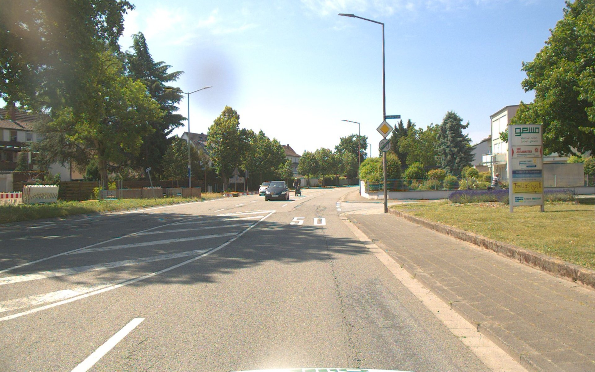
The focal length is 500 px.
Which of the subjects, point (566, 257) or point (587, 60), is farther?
point (587, 60)

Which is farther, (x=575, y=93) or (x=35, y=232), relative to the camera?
(x=575, y=93)

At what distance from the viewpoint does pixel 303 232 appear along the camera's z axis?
16.1 metres

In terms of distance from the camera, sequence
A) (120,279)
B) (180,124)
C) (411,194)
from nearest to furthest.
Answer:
(120,279)
(411,194)
(180,124)

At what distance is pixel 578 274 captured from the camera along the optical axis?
6.86 metres

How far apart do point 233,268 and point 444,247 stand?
4.90 metres

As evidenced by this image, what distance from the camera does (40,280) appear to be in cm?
782

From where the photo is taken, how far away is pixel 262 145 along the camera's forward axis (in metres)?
78.2

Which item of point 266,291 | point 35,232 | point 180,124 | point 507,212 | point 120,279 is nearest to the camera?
point 266,291

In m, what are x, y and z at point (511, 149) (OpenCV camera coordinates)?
(7.34, -1.10, 17.54)

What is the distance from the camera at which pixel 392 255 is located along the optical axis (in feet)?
35.6

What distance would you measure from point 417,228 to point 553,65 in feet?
38.7

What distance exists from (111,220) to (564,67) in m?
20.0

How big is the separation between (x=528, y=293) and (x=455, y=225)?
7107mm

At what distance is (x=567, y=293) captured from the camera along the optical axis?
638 centimetres

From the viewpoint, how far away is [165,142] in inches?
2463

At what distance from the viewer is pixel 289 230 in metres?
17.1

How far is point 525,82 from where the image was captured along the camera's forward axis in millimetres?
24130

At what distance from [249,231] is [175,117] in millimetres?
49057

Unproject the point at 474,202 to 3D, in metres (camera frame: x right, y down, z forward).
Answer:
(8.04, 0.85, 23.29)

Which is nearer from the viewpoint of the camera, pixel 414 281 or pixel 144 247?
pixel 414 281

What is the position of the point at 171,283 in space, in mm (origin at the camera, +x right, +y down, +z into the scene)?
(-2028, 1490, 7757)

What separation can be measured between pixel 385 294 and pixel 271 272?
2.43 m
